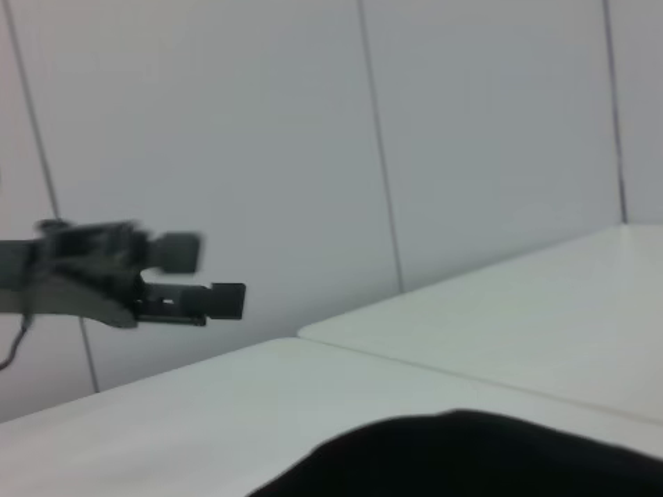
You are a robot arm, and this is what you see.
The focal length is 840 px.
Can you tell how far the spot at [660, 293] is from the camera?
Approx. 0.860 metres.
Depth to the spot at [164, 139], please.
Approx. 0.853 metres.
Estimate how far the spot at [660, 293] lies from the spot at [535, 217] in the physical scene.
Approx. 0.324 metres.
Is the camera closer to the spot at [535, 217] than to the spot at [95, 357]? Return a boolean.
False
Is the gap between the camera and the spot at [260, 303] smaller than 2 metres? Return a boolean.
True
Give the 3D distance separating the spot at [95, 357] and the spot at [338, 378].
Approx. 0.263 metres.
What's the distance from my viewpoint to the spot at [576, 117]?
Approx. 1.188 metres.
